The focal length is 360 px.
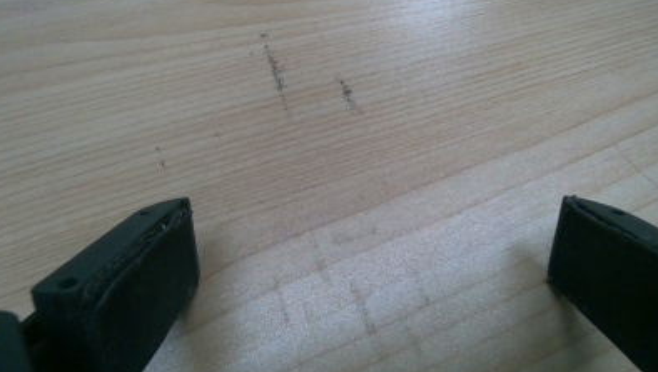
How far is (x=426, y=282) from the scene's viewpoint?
0.100 meters

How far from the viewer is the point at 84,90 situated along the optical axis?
0.132 metres

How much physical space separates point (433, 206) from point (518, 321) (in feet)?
0.126

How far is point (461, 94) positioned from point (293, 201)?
0.233 feet

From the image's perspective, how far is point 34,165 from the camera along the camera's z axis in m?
0.119

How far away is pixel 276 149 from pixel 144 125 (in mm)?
47

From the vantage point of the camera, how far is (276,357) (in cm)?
9.3

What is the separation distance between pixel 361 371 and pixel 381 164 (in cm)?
6.0

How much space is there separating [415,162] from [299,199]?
1.53 inches

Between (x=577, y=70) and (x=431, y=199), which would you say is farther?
(x=577, y=70)

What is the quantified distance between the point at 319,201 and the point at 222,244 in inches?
1.23

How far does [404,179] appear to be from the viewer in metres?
0.114

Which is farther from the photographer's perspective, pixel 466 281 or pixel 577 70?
pixel 577 70

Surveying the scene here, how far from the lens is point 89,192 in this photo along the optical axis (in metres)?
0.114

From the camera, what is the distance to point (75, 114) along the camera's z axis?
0.127m

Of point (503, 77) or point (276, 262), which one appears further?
point (503, 77)

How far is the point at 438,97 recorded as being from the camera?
128mm

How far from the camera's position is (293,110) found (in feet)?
0.415

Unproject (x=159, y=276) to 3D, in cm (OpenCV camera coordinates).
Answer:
(-3.3, 1.8, 7.1)

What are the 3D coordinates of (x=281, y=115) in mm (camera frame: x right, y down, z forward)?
(-16, -24, 126)

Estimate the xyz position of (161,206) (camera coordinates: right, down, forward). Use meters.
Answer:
(-0.037, 0.004, 0.080)
